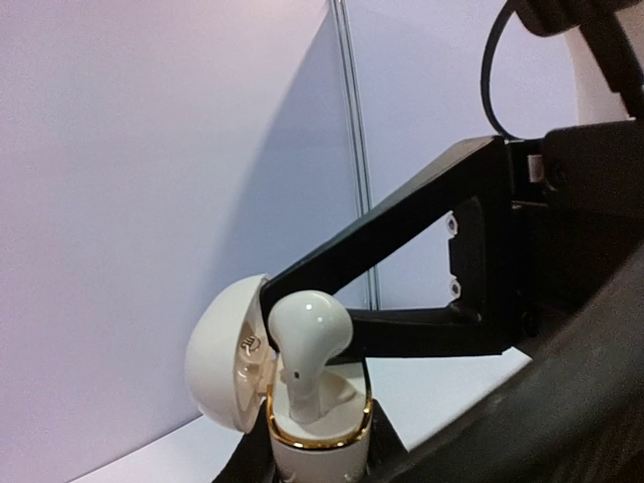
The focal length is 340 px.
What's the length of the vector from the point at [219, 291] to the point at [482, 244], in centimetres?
Around 57.8 centimetres, point to point.
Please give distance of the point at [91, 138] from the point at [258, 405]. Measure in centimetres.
Looks like 50.6 centimetres.
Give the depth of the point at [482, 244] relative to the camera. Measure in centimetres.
Maybe 8.4 centimetres.
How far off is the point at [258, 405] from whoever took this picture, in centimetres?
Roughly 7.4 centimetres.
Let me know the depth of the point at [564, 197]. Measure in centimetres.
7.0 centimetres or so.
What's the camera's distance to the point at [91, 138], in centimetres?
The depth is 41.6 centimetres.
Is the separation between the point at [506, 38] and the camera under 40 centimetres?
No
